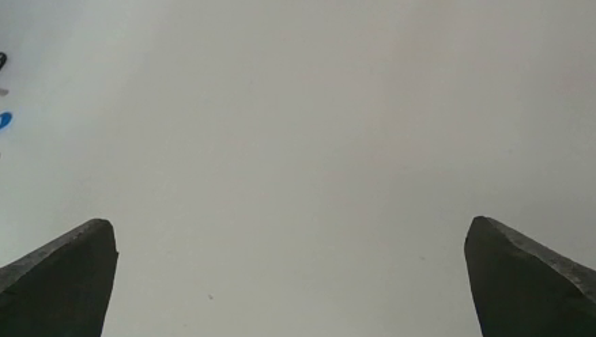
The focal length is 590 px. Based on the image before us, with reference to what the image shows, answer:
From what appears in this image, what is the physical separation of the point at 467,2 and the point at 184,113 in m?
0.260

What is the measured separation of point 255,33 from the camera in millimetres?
544

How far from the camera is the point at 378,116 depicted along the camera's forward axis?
17.68 inches

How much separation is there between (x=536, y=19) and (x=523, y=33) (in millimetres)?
16

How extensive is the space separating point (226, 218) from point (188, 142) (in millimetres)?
90

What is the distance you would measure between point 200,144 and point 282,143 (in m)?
0.077

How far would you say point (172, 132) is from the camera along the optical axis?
52.0cm

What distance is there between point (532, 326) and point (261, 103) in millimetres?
407

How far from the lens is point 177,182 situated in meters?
0.489

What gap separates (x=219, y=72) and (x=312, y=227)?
191 millimetres

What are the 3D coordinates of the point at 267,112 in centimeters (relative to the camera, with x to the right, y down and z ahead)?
(-2.6, -4.8, 49.2)

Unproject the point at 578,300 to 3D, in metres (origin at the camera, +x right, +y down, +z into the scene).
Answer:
(0.044, 0.021, 0.092)

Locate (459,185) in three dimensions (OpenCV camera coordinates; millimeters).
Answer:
(109, 11, 398)

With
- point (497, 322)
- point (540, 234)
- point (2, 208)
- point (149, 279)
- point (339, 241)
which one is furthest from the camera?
point (2, 208)

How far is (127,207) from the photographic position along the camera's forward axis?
1.624ft

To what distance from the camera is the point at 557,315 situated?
9.9cm

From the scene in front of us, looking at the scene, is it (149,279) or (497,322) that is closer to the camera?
(497,322)

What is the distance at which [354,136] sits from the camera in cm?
44.8

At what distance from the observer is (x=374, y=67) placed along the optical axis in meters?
0.474

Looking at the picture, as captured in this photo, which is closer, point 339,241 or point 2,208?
point 339,241

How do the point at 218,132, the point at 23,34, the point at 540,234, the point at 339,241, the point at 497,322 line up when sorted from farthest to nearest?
1. the point at 23,34
2. the point at 218,132
3. the point at 339,241
4. the point at 540,234
5. the point at 497,322

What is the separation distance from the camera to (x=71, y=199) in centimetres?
52.4
